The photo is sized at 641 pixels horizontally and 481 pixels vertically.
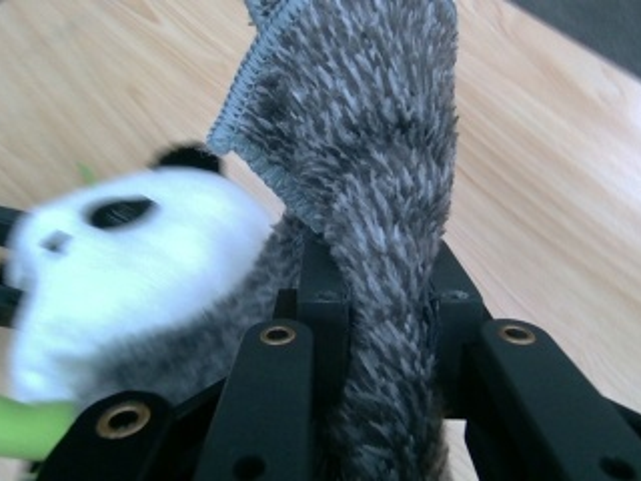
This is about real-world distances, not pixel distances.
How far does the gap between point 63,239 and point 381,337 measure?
0.154 meters

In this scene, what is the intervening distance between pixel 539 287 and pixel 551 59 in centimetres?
16.9

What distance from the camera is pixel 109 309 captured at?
15.9 cm

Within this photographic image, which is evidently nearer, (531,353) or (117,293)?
(531,353)

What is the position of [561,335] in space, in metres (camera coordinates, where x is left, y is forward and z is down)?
(-0.135, 0.238, 0.053)

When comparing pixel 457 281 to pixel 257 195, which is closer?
pixel 457 281

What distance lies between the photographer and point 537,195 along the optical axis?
26.7cm

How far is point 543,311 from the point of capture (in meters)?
0.243

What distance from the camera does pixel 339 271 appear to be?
8.6 cm

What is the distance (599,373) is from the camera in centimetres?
22.9

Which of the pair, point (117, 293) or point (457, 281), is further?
point (117, 293)

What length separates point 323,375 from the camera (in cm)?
7.8

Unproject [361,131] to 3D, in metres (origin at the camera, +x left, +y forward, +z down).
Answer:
(-0.008, 0.085, -0.021)

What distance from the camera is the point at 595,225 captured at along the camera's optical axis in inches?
10.11

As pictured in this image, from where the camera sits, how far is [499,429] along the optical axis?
0.062m

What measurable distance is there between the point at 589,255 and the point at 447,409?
22.1cm

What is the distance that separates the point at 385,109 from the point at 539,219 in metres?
0.216

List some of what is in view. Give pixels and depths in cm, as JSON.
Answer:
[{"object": "cloth", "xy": [373, 129], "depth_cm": 8.5}, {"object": "panda", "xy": [131, 249], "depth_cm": 17.2}]
